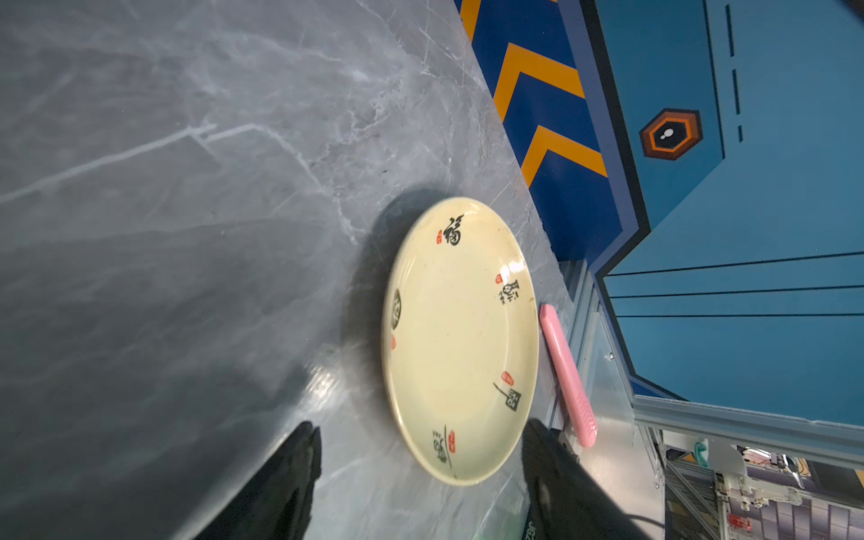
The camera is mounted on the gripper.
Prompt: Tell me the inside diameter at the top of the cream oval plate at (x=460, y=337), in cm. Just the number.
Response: 14

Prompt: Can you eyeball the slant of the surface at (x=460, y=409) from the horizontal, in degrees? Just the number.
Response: 7

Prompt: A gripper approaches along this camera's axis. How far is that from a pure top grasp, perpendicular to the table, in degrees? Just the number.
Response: 48

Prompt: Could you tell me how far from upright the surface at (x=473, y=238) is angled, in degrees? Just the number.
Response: 67

